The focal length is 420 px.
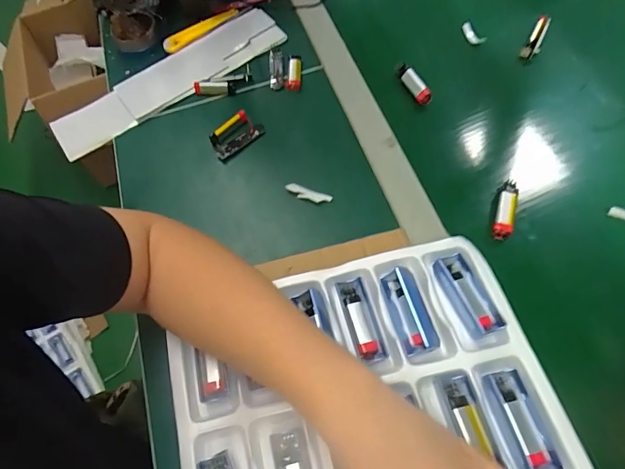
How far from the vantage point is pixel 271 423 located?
1.181 ft

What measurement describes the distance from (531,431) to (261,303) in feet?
0.79

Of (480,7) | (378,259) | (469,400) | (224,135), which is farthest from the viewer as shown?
(480,7)

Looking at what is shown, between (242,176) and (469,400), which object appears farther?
(242,176)

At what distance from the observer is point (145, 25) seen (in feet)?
2.03

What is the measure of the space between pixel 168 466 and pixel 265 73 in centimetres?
48.5

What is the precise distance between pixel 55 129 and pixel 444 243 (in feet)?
1.69

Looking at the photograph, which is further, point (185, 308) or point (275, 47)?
point (275, 47)

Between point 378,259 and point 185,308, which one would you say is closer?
point 185,308

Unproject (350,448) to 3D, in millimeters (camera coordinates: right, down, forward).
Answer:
(24, 138, 275)

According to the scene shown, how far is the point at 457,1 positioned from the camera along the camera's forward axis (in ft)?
4.51

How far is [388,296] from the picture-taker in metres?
0.42

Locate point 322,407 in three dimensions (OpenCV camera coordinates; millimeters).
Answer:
(6, 117, 289)

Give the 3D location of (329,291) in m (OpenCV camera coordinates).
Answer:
(0.016, 0.056, 0.416)

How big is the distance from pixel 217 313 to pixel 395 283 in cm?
18.1

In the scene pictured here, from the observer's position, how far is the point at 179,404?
36.6 centimetres

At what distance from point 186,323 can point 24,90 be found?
1539 millimetres

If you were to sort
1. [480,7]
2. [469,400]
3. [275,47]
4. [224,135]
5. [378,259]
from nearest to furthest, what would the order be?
[469,400]
[378,259]
[224,135]
[275,47]
[480,7]

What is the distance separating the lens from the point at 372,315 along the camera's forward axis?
1.321ft

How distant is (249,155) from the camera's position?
1.732 feet

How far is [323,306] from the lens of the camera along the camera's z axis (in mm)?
405

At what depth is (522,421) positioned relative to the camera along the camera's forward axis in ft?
1.18

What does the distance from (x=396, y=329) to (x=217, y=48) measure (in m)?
0.46
